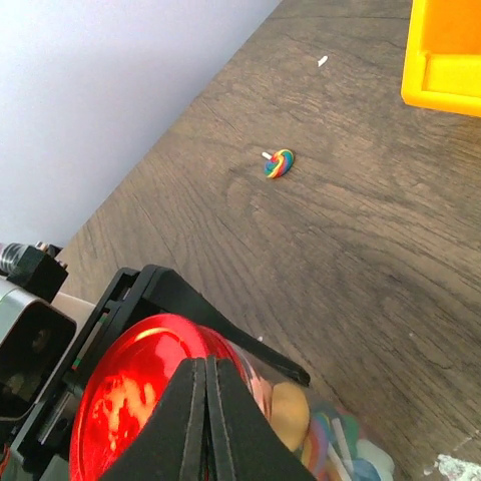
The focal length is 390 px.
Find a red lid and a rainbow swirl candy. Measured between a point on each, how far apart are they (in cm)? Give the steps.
Red lid: pixel (134, 371), depth ≈ 12.9 cm
Rainbow swirl candy: pixel (282, 160), depth ≈ 32.6 cm
Gap in the image plane ≈ 14.2 cm
Depth gap = 32.6 − 12.9 = 19.7 cm
Straight-line distance = √(gap in the image plane² + depth gap²) = √(14.2² + 19.7²) = 24.3 cm
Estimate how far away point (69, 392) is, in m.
0.181
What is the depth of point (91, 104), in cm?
56.8
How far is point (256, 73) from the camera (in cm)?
45.7
